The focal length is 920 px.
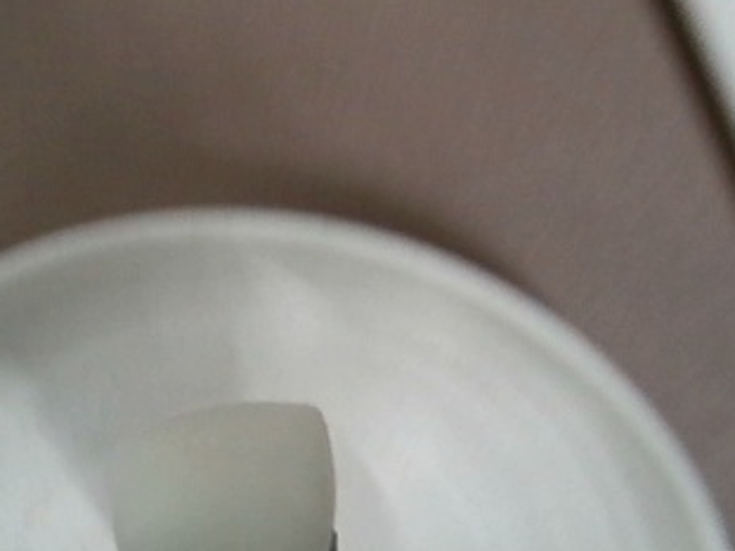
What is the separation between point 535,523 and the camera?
0.636ft

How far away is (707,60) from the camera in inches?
6.96

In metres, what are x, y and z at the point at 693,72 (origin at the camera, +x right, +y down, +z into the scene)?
(0.061, -0.038, 0.178)

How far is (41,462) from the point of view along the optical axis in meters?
0.190

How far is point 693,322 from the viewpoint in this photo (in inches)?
7.42

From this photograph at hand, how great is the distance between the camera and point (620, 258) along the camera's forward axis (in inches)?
7.30

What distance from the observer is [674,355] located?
0.190 meters

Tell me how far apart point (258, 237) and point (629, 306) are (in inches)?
2.98

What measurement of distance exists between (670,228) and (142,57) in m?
0.108

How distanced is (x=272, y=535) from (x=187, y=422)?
0.070 ft

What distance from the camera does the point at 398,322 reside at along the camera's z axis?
0.182m

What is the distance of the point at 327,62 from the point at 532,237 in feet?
0.174

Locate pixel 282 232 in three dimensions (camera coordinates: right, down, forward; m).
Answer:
(-0.016, -0.008, 0.170)

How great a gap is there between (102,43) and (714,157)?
120 millimetres

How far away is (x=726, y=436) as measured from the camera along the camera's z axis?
19.4 centimetres

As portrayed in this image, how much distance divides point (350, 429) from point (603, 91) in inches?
3.29

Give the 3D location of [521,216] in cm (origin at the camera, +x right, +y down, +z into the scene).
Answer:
(3.0, -1.2, 18.3)

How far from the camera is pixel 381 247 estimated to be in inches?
6.74
